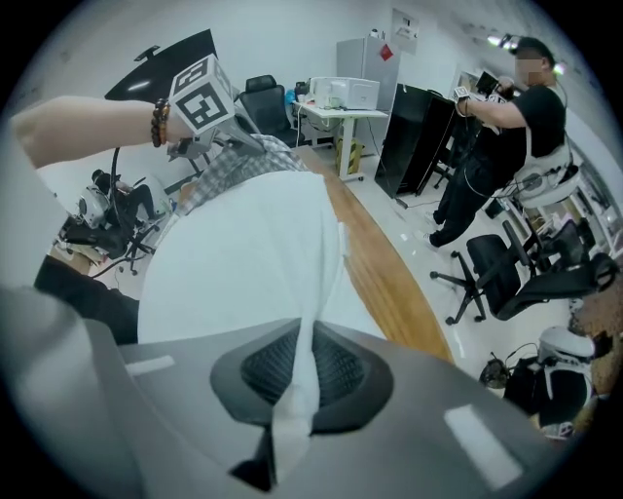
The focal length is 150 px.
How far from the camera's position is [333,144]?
5.981ft

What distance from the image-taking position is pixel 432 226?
1000 millimetres

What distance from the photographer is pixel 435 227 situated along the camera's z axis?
0.996m
